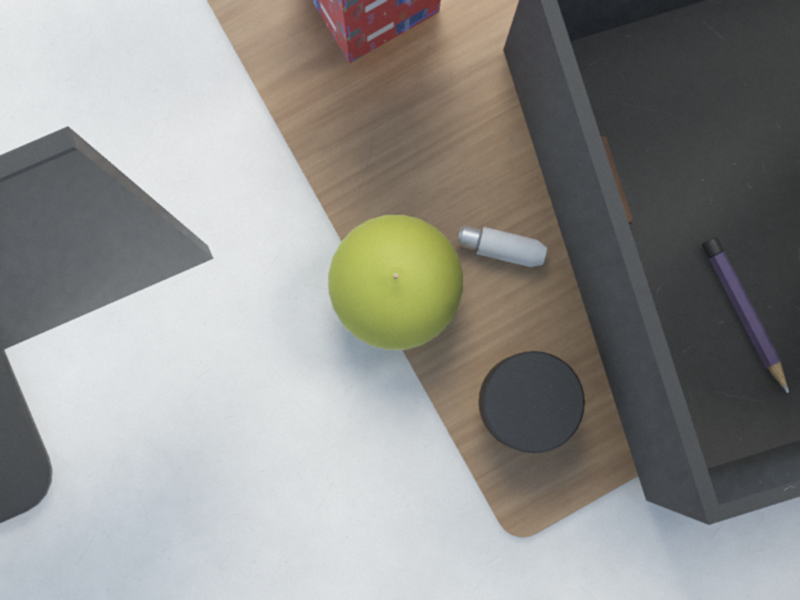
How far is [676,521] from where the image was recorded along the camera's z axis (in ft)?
2.82

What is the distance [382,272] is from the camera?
2.594 feet

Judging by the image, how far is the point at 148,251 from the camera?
638 millimetres

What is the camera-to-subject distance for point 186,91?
876 millimetres

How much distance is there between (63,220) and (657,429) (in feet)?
1.22

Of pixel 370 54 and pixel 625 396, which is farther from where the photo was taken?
pixel 370 54

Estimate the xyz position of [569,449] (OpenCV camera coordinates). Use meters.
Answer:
(0.106, 0.094, 0.858)

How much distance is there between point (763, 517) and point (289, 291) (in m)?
0.33

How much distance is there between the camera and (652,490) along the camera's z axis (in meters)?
0.82

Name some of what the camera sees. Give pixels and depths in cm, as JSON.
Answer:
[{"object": "cylinder", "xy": [532, 402], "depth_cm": 81.6}]

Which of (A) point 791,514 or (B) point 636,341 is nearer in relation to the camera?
(B) point 636,341

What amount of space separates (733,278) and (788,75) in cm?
13.8

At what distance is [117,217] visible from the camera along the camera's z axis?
0.54m

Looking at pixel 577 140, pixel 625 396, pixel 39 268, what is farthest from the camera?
pixel 625 396

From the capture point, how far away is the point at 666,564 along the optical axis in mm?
856

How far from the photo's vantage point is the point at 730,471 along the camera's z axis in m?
0.81

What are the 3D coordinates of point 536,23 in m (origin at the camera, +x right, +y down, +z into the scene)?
(0.074, -0.149, 0.737)
